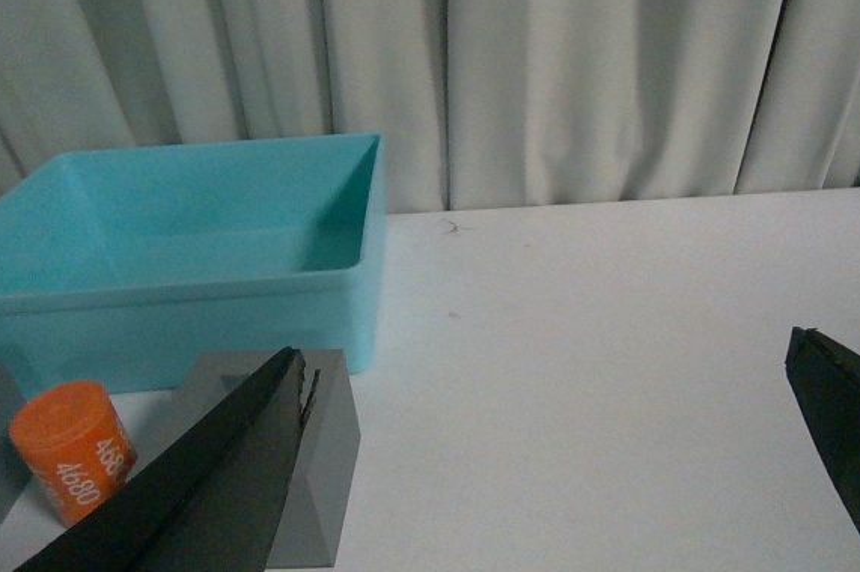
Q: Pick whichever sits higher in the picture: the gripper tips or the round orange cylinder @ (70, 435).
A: The gripper tips
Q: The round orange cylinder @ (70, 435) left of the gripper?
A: Yes
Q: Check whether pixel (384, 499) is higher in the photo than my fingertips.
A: No
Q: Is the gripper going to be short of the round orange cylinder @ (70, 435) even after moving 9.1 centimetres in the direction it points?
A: Yes
